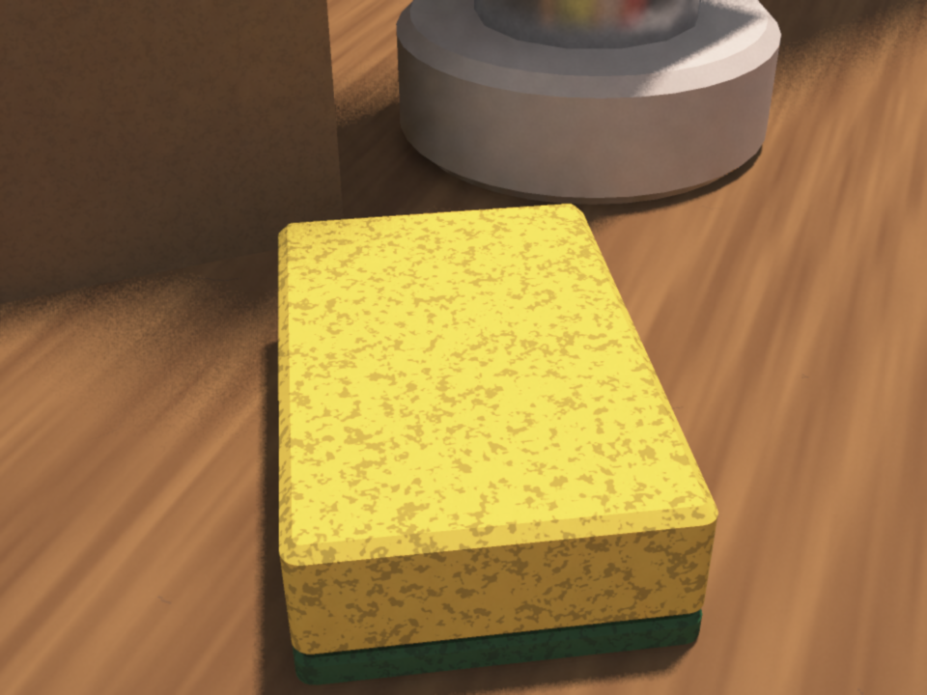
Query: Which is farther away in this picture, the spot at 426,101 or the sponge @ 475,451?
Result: The spot at 426,101.
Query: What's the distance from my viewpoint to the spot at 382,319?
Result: ~20.9 cm.
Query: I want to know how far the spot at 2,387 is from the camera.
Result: ~24.1 cm.
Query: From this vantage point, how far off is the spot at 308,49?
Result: ~26.2 cm.
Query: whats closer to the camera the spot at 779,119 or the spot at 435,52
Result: The spot at 435,52.
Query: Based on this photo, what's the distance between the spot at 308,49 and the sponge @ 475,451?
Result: ~12.3 cm.
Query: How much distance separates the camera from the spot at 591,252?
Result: ~22.8 cm.
